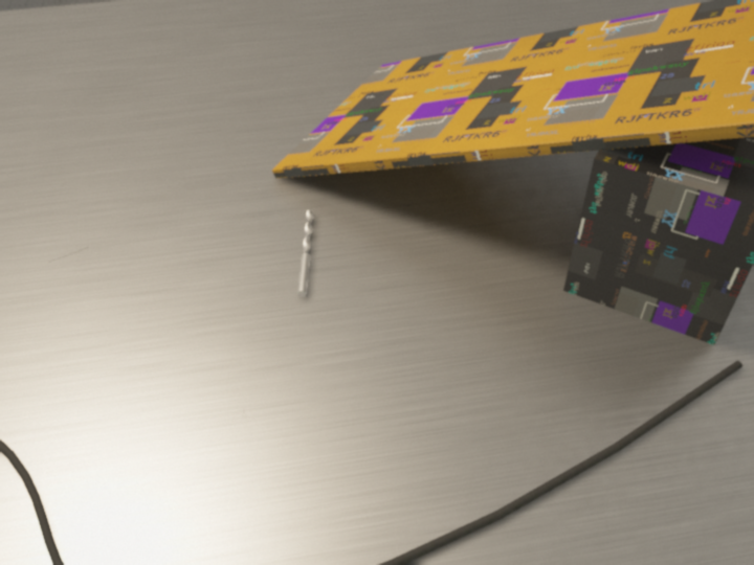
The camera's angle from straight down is 44°.
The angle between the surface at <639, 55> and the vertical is 65°.
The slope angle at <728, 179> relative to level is 0°.
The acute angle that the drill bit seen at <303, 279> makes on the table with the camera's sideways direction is 90°.
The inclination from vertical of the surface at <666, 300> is 0°.
